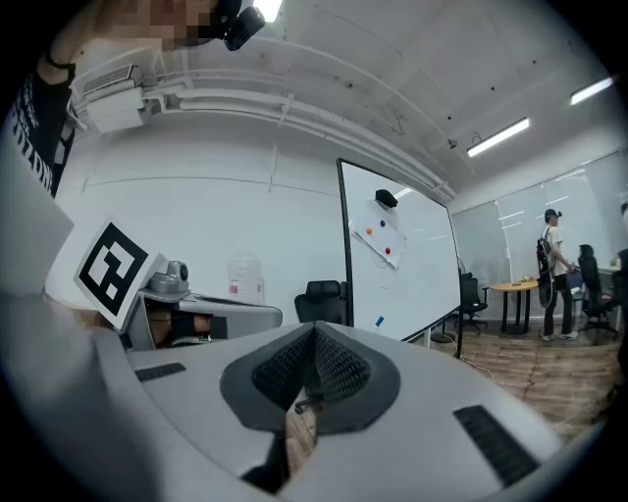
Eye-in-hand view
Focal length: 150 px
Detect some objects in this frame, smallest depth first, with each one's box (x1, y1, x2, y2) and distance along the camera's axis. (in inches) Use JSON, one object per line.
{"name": "whiteboard", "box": [339, 160, 460, 340], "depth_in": 24.7}
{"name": "white paper sheet", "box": [351, 200, 406, 269], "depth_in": 25.7}
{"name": "black whiteboard eraser", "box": [376, 189, 397, 208], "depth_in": 25.9}
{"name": "clear plastic jug", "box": [228, 252, 264, 305], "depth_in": 41.4}
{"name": "black office chair", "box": [294, 280, 347, 415], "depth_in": 53.4}

